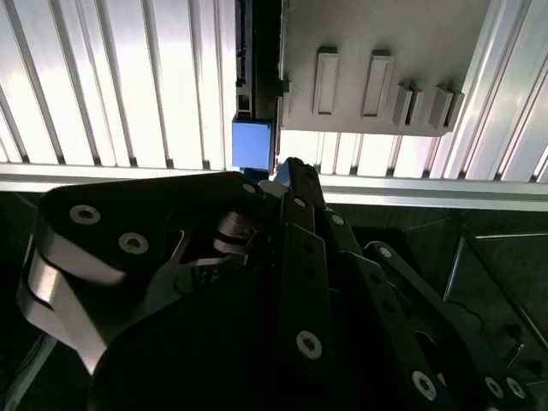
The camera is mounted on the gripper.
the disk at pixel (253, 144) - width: 2.0 cm
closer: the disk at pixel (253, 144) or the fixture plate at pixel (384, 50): the disk
